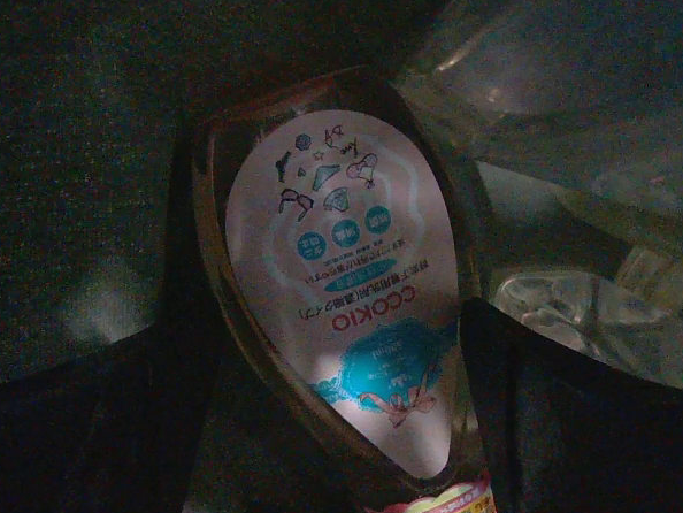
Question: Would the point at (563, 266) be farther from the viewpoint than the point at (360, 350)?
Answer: yes

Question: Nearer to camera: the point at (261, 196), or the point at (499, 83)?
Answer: the point at (261, 196)

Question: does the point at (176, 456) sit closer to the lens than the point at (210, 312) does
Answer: yes

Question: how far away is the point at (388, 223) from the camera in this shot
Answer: 13.1 centimetres

